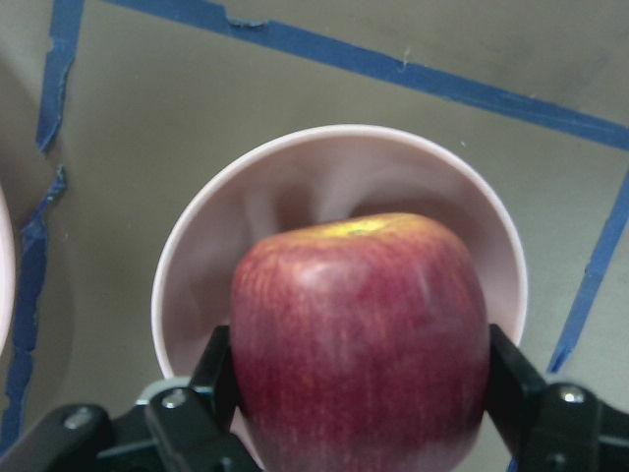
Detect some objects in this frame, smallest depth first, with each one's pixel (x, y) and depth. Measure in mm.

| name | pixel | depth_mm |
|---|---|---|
| pink bowl | [7, 251] | 154 |
| pink bowl | [316, 175] | 185 |

